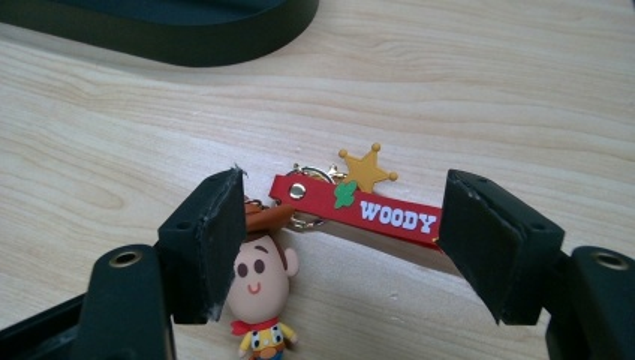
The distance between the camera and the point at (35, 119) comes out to 18.2 centimeters.
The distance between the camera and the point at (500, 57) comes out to 21.3 centimeters.
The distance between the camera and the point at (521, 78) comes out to 20.3 centimeters.
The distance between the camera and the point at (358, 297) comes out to 13.8 centimeters.
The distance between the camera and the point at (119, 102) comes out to 18.9 centimeters.
